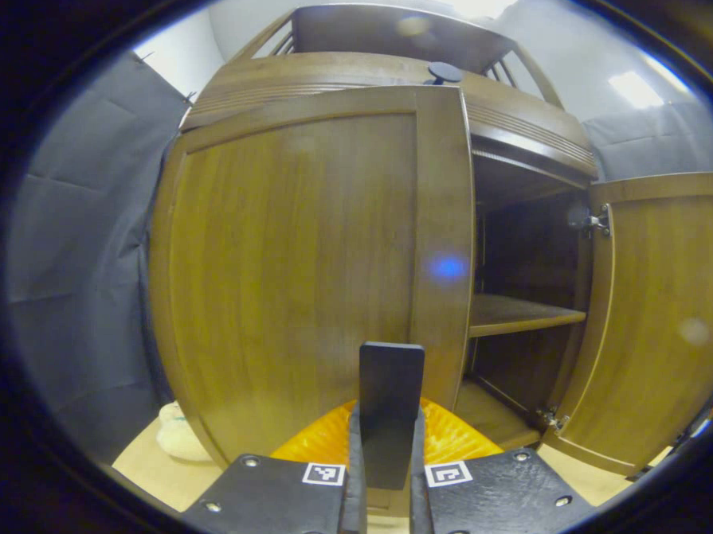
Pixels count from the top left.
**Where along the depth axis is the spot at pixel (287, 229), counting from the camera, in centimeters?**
15.5 cm

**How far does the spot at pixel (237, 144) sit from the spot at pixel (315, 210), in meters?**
0.093 m

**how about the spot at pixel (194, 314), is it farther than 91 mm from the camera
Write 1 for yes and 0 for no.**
1

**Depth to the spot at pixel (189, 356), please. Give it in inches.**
6.5 in

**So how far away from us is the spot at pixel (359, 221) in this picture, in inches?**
5.9 in

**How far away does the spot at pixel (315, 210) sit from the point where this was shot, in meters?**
0.153 m

